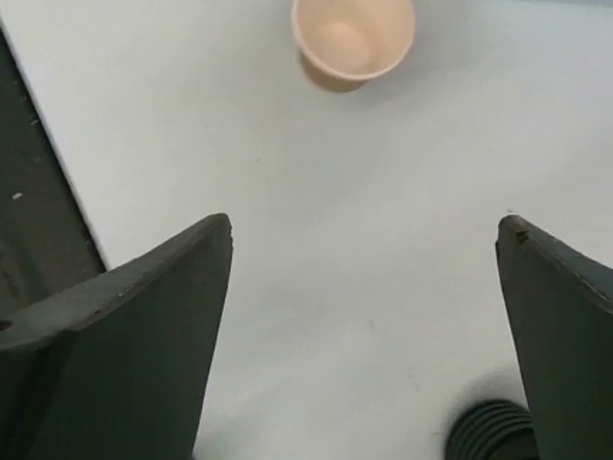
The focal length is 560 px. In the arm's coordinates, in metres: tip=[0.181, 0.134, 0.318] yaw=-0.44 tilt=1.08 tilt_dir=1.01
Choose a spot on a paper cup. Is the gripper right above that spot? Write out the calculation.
Paper cup: pixel (353, 13)
Where the gripper would land: (286, 247)
Gap right in the image ≈ 0.049 m
Gap up in the image ≈ 0.192 m
Image right, in the arm's axes = (cos(yaw), sin(yaw)) = (cos(-0.44), sin(-0.44)) = (0.905, -0.426)
Image up, in the arm's axes = (-sin(yaw), cos(yaw)) = (0.426, 0.905)
Move = gap right × image right + gap up × image up = 0.049 × (0.905, -0.426) + 0.192 × (0.426, 0.905) = (0.126, 0.153) m
Target = tip + move = (0.181, 0.134) + (0.126, 0.153) = (0.307, 0.287) m
Length of the move = √(0.126² + 0.153²) = 0.198 m
Lined up (within 0.02 m)? 0.198 ≥ 0.02, so no
